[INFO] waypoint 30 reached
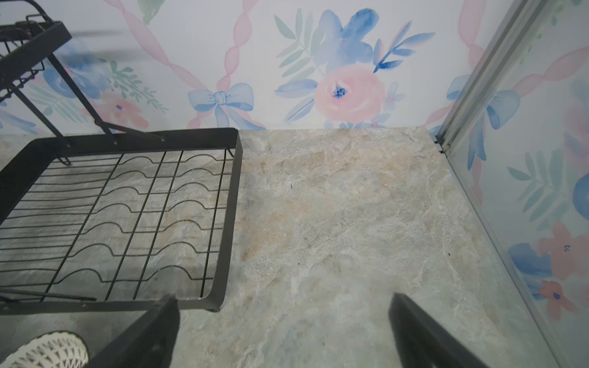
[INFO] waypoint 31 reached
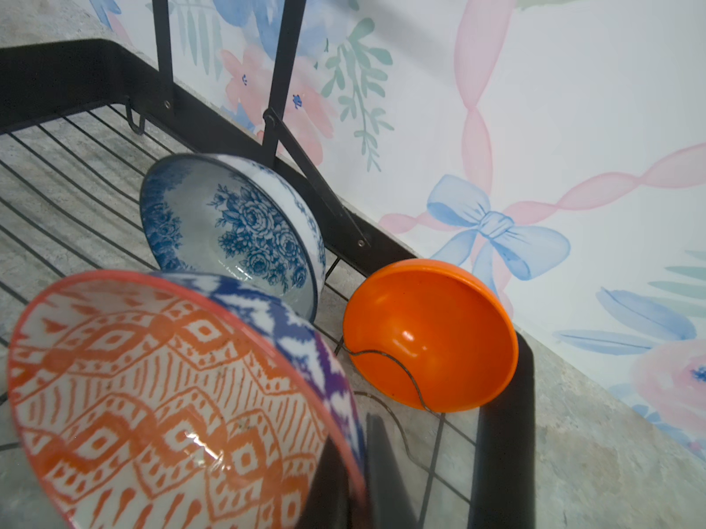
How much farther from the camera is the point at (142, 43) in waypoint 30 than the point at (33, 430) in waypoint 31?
293 millimetres
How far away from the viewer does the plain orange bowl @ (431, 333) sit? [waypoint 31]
Approx. 211 millimetres
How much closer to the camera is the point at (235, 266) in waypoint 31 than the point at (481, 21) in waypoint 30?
151 millimetres
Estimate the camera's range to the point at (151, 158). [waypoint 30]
Approx. 439 millimetres
